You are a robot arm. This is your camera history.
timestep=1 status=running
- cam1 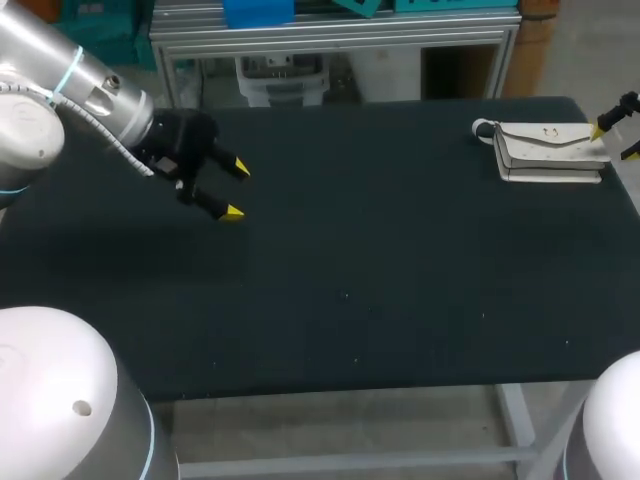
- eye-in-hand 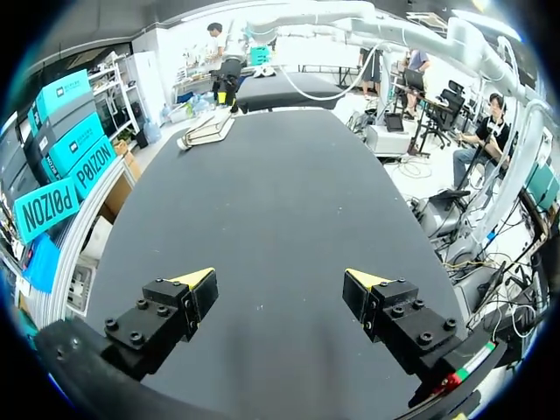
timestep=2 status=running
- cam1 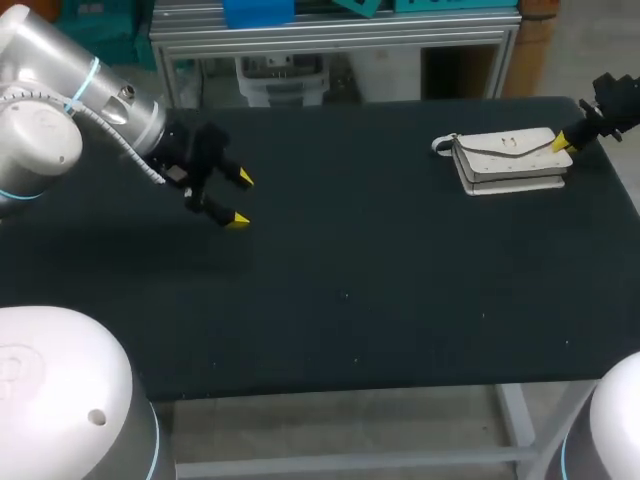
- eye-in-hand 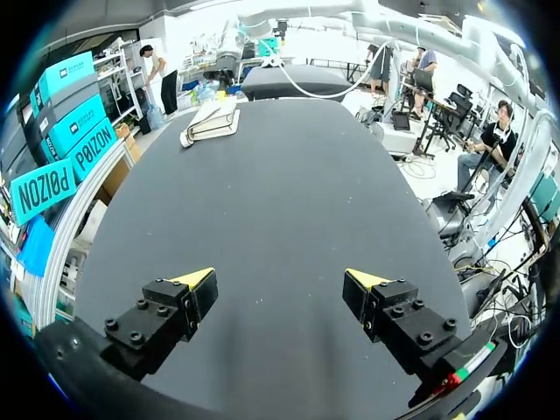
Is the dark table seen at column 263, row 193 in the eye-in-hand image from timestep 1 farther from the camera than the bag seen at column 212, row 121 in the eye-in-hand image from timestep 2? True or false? False.
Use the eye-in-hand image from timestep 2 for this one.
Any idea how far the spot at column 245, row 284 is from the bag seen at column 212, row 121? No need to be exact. 0.4m.
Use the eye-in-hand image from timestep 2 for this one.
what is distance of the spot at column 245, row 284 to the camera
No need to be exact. 0.2m.
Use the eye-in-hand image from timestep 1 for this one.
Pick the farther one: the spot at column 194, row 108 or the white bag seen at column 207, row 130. The spot at column 194, row 108.
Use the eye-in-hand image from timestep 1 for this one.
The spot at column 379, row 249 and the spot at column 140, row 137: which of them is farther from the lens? The spot at column 140, row 137.
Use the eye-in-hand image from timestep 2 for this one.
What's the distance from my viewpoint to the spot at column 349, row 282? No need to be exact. 0.1m.
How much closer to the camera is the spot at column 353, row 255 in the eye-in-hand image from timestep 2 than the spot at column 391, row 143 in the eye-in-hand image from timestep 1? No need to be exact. 1.3m.
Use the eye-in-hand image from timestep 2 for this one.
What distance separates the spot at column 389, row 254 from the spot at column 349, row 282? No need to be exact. 0.2m.
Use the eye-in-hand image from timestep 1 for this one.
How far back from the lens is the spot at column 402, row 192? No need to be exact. 1.4m.
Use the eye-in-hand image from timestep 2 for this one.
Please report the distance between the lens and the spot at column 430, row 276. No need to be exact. 0.2m.
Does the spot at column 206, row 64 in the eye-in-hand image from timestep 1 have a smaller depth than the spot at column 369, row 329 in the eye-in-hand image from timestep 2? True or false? False.
